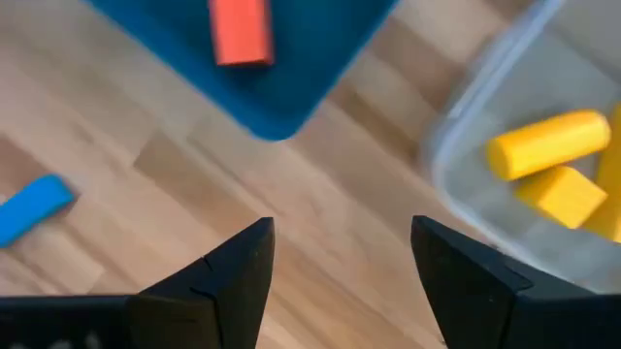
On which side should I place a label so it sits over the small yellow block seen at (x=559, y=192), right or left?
right
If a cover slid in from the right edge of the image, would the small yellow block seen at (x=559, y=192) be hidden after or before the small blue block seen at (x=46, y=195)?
before
